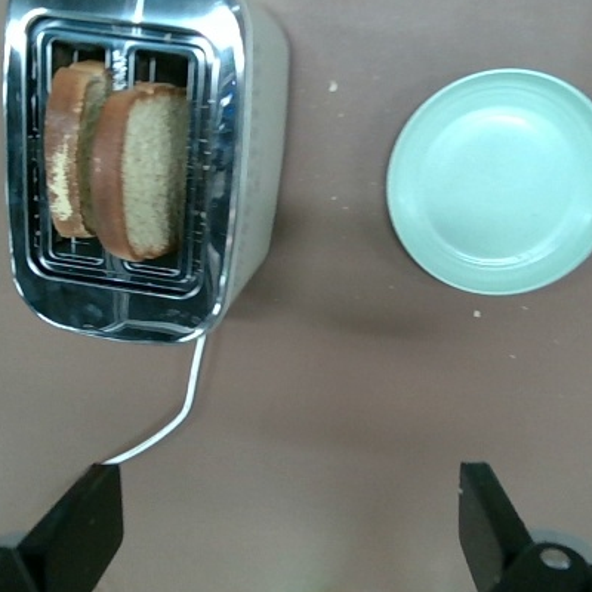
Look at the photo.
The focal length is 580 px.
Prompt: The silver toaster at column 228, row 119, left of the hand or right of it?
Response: Left, that's it.

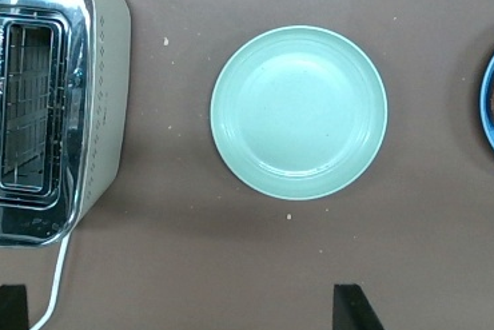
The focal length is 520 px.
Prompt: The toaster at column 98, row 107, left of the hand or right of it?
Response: Left, that's it.

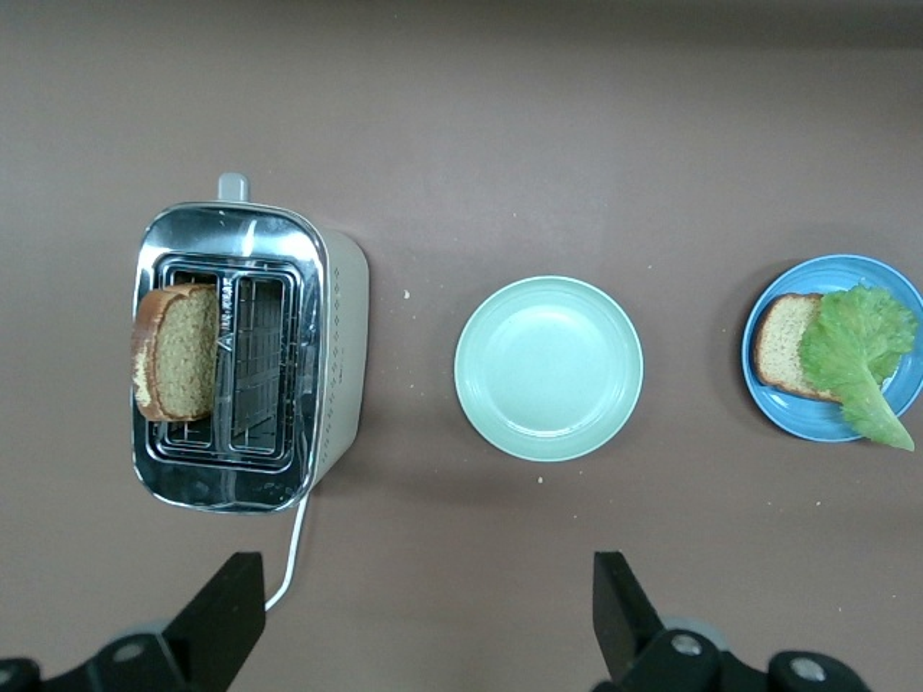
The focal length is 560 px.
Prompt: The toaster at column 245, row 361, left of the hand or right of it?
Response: Left, that's it.

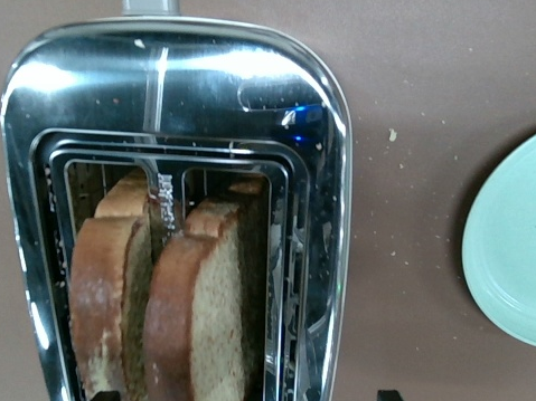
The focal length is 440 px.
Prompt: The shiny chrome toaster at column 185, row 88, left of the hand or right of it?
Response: Left, that's it.

